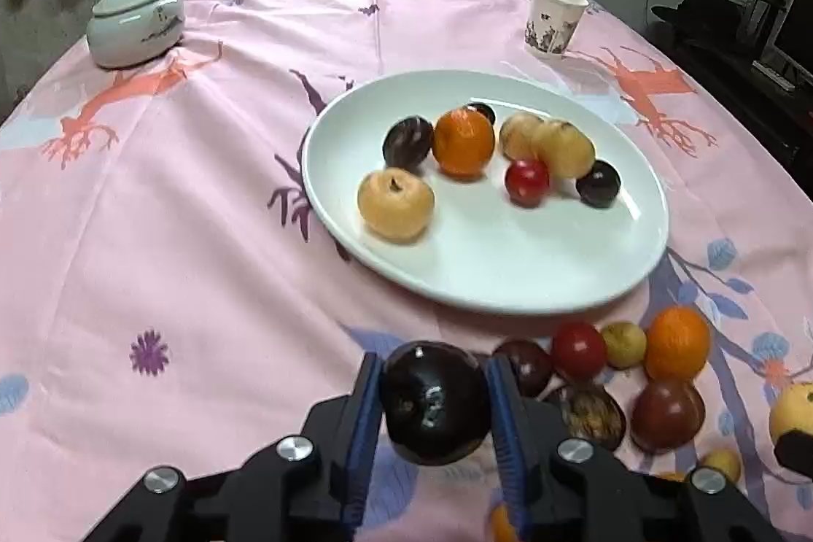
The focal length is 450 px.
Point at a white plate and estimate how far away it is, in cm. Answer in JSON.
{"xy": [488, 253], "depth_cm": 27.6}
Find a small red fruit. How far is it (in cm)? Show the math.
Location: (528, 177)
Edges: (527, 160), (527, 207)
Size in the image = 207 - 160 = 47 px
True size ≈ 3.2 cm
Depth = focal length · true size / size in the image = 450 · 3.2 / 47 = 30.6 cm
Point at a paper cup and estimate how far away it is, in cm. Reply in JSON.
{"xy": [556, 9], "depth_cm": 45.2}
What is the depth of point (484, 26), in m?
0.544
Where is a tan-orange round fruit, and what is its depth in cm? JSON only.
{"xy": [678, 335], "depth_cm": 20.9}
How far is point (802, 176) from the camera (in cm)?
79.1
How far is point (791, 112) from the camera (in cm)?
77.5
